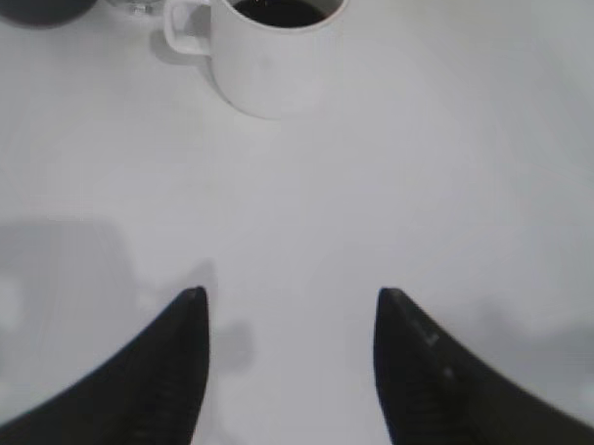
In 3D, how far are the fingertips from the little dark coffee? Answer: 10.6 inches
